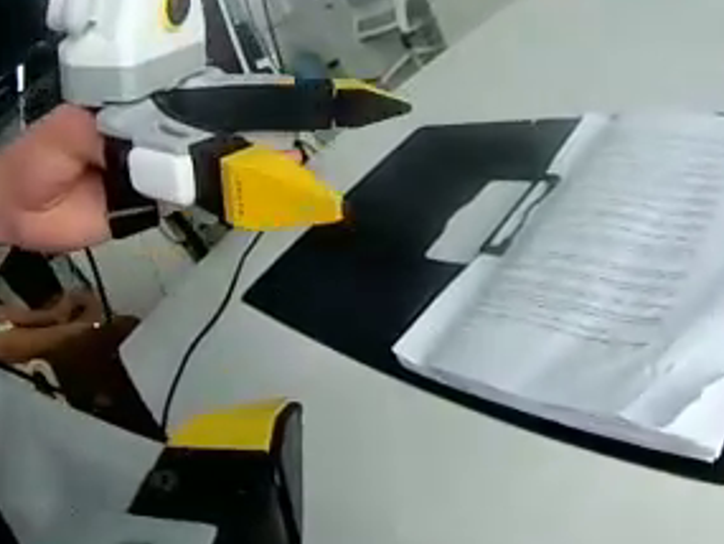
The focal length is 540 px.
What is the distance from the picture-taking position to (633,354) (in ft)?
0.821

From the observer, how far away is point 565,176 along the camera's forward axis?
0.410 metres

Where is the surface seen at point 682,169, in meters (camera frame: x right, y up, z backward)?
(0.234, 0.073, -0.339)

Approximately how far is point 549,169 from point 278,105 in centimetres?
25.1

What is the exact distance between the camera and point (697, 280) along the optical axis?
10.28 inches

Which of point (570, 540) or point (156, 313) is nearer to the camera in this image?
point (570, 540)

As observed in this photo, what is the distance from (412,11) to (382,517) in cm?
336.2

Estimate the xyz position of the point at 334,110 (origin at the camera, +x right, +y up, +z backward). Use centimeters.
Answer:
(-1.8, 9.0, -29.7)

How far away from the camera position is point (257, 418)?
155 millimetres

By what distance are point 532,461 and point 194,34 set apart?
0.284 meters

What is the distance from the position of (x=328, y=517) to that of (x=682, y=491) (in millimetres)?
196

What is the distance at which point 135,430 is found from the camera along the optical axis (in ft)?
1.592

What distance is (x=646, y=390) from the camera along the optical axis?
22.5 centimetres

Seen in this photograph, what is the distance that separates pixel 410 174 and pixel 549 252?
0.871 ft

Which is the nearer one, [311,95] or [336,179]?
[311,95]

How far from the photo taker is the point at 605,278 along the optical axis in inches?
11.98

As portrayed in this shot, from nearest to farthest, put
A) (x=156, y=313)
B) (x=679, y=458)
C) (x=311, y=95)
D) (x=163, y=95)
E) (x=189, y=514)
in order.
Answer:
(x=189, y=514) → (x=679, y=458) → (x=163, y=95) → (x=311, y=95) → (x=156, y=313)

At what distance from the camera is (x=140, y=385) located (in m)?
0.552

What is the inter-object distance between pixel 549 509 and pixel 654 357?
9.4 cm

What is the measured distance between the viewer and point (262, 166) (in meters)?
0.197

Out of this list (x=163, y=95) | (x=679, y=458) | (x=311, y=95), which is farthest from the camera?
(x=311, y=95)

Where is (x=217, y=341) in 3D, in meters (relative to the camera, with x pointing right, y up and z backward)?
(-0.149, -0.072, -0.529)

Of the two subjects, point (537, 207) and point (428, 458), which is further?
point (537, 207)
